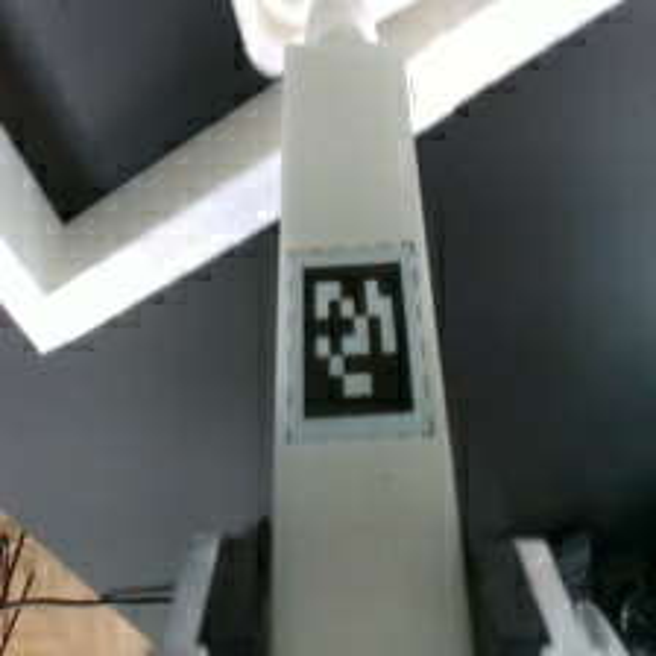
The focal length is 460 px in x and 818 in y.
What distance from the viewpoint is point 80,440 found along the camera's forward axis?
33.7cm

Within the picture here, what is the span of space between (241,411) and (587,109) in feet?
0.791

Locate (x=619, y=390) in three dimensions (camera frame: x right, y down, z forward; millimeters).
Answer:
(221, 30, 358)

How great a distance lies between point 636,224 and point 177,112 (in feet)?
0.879

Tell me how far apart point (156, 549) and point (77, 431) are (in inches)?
4.41

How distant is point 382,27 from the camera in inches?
7.66

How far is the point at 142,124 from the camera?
22.8cm

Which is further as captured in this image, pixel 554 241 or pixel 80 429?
pixel 80 429

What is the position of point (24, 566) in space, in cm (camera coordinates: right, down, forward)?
(-114.9, 51.3, 172.8)

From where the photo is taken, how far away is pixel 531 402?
356mm

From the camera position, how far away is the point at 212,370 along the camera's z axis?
1.027 ft

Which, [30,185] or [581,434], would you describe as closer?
[30,185]

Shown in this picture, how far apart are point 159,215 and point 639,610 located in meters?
0.516

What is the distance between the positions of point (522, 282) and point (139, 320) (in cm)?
24.2

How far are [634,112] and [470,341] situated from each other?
4.73 inches

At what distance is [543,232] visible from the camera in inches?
11.00

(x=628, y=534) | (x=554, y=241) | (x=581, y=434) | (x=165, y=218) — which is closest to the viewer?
(x=165, y=218)

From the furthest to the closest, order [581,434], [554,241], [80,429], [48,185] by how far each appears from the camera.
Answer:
1. [581,434]
2. [80,429]
3. [554,241]
4. [48,185]

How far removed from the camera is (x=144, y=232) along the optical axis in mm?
220

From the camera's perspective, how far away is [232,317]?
0.958 ft

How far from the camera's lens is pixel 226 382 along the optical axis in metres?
0.320

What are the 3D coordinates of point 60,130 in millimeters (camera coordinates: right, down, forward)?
(-133, -53, 226)

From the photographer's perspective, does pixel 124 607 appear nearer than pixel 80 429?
No
